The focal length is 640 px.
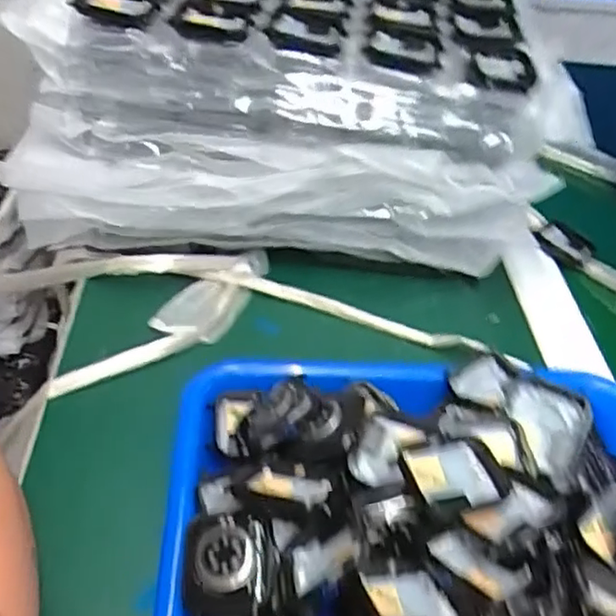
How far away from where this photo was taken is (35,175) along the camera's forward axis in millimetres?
396

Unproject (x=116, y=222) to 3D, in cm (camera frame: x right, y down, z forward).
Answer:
(-12.5, -5.6, 41.7)

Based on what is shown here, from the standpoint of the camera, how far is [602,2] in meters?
1.119

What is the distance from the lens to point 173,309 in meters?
0.410

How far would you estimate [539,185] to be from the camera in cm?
40.4

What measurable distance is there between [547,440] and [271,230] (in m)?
0.218

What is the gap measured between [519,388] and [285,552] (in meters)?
0.139

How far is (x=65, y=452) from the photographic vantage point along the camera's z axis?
0.378 meters

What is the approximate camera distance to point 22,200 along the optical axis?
0.401 meters

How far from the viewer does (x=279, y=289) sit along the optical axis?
43.2 cm

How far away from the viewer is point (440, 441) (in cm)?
29.3

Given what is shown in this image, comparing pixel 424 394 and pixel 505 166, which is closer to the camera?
pixel 424 394

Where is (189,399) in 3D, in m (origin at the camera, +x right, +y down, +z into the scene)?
(-0.062, 0.048, 0.336)

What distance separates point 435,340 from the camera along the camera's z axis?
1.338ft

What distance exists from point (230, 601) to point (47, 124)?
31.6 cm

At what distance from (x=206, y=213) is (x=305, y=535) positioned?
22.1cm

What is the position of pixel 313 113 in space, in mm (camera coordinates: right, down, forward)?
(3, -117, 387)

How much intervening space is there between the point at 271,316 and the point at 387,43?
183mm

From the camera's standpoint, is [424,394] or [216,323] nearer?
[424,394]

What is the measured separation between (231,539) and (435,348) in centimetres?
19.5
